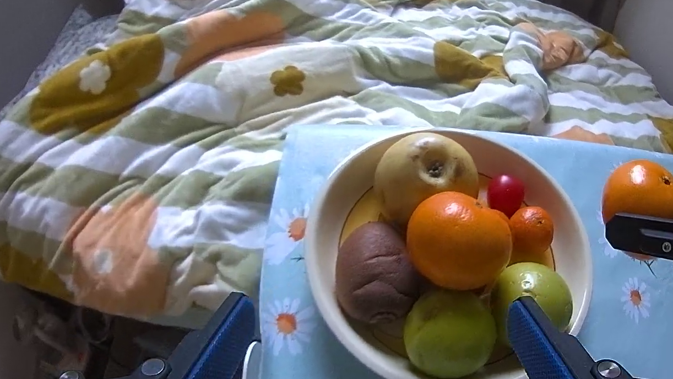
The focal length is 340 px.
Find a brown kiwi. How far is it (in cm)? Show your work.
Pixel: (377, 278)
Edge pixels: (335, 265), (421, 282)
Span in the image = √((421 - 335)² + (282 - 265)²) = 88 px
Real span ≈ 5.2 cm
Distance from the camera = focal length × real span / span in the image = 340 × 5.2 / 88 = 20.1 cm
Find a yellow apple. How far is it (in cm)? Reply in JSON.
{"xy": [425, 174], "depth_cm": 20.8}
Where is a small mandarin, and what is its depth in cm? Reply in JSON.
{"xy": [533, 229], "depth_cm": 21.9}
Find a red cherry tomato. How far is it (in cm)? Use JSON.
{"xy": [505, 191], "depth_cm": 24.5}
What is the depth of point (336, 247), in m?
0.232
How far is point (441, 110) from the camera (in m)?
0.611
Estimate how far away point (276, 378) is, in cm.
18.5
